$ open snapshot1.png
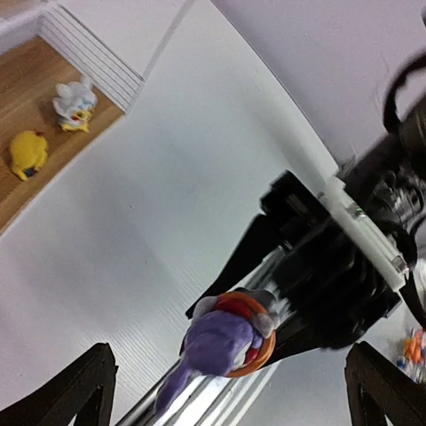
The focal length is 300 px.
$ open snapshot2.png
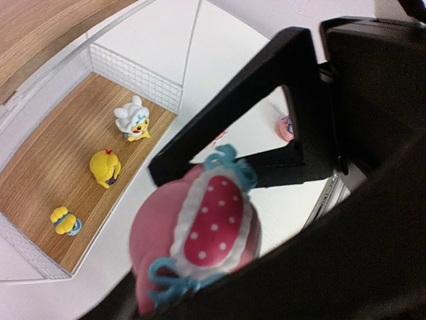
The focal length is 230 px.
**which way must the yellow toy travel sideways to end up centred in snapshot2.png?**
Right.

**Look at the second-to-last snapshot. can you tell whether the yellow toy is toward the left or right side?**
Left.

